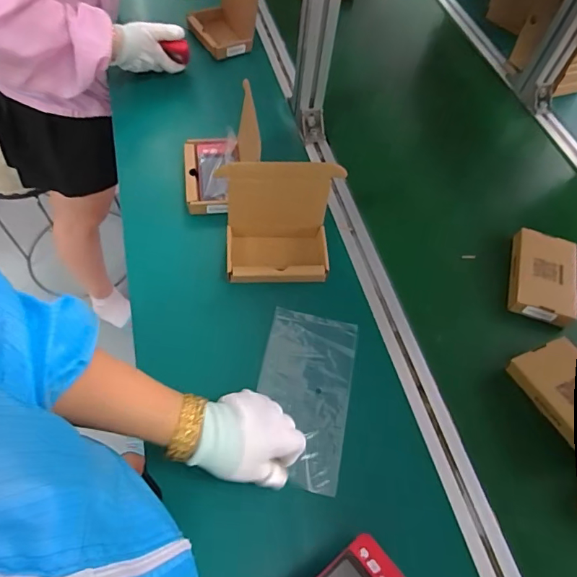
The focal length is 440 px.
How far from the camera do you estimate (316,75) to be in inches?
28.65

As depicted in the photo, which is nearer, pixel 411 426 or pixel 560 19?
pixel 411 426

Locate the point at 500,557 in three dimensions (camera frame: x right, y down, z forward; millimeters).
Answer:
(218, 276, 462)

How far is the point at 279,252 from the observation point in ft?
1.992

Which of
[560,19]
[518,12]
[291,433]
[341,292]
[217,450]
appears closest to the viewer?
[217,450]

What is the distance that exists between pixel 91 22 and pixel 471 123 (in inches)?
30.17

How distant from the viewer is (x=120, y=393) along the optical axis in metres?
0.373

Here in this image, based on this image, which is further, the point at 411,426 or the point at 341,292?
the point at 341,292

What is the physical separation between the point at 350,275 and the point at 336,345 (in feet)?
0.380

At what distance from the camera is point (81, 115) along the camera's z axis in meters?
0.828

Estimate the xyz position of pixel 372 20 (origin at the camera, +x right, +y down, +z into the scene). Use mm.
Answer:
(205, -653, 1074)

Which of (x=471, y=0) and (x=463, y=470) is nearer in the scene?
(x=463, y=470)

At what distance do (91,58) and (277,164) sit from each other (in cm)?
35.3

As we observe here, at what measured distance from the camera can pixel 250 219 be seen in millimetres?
607

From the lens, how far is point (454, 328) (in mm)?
606

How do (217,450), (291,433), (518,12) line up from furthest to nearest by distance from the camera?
1. (518,12)
2. (291,433)
3. (217,450)

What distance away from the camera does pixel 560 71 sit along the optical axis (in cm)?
84.7

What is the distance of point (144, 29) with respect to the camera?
0.702 m

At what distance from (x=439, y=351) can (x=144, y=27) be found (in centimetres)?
67.1

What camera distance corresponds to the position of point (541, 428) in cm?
54.8

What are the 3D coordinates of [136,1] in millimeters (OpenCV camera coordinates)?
(-356, -675, 1022)

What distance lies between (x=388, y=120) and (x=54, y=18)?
710 millimetres

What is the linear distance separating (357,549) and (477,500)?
0.161 meters
